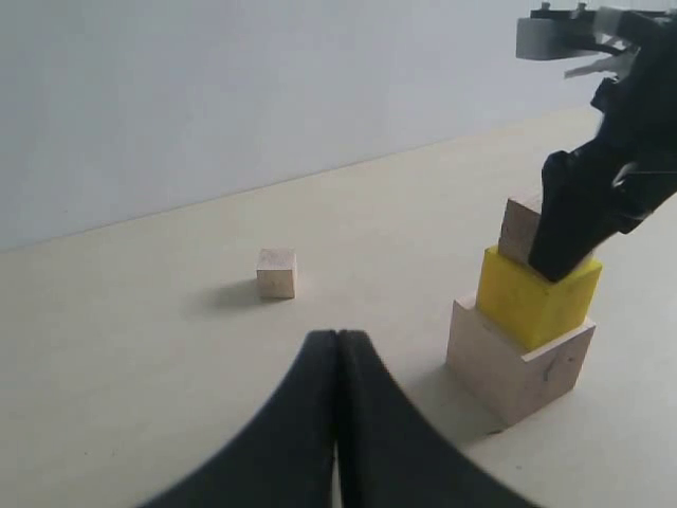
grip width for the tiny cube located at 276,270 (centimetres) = 4.1
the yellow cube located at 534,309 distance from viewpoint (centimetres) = 37.8
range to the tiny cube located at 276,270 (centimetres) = 55.0
